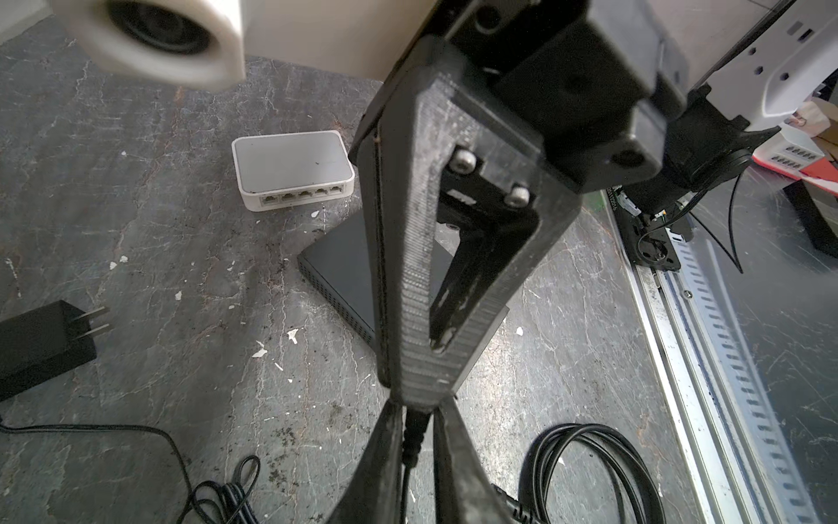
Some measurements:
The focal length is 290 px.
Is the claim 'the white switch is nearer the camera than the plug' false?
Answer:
yes
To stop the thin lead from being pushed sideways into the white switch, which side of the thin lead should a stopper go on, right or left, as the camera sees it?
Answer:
right
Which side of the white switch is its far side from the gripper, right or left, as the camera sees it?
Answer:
left
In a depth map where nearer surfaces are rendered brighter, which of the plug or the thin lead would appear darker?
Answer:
the thin lead
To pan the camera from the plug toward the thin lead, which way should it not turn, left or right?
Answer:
right
